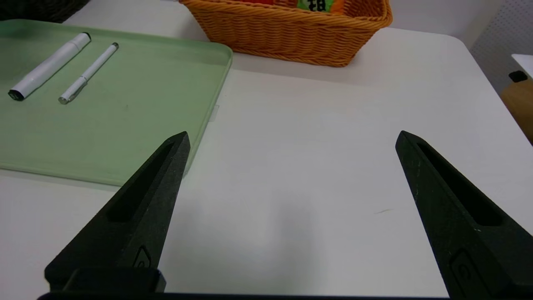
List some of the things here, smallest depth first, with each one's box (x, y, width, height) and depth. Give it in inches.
white pen: [58, 42, 61, 62], 13.1 in
white marker: [8, 32, 83, 69], 13.8 in
green tray: [0, 20, 232, 165], 13.9 in
orange wicker basket: [179, 0, 213, 67], 14.7 in

